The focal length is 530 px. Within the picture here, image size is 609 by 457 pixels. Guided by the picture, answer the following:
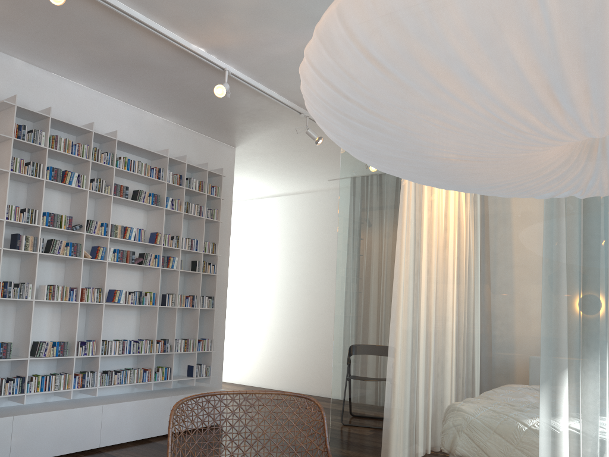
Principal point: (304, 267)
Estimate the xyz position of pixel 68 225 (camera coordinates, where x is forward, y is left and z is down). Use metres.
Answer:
(3.85, 1.72, -0.31)

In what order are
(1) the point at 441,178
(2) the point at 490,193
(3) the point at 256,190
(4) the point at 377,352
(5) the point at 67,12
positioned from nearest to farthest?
(1) the point at 441,178 → (2) the point at 490,193 → (4) the point at 377,352 → (5) the point at 67,12 → (3) the point at 256,190

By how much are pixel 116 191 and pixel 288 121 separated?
5.37 feet

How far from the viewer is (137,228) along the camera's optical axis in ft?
14.2

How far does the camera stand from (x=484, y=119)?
41.4 inches

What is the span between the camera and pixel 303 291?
723cm

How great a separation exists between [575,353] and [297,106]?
9.81 feet

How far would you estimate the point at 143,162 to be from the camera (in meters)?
4.63

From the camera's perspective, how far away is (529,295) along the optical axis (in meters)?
2.41

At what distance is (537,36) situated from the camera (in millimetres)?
816

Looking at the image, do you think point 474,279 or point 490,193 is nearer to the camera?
point 490,193

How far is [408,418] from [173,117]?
3449 millimetres

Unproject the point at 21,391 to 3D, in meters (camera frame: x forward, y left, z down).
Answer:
(3.55, 1.91, 0.83)

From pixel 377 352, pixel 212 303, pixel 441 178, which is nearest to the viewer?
pixel 441 178

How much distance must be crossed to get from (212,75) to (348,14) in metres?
3.21

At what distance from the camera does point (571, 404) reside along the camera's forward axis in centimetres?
227

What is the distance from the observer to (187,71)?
384 cm

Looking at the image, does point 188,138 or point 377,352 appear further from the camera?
point 188,138

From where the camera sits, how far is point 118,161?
13.7 ft

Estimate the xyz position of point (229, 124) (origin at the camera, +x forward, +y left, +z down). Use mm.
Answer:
(4885, 699, -1337)

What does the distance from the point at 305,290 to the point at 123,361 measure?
321cm

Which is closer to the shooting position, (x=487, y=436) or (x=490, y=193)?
(x=490, y=193)

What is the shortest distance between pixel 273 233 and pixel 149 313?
3378 mm
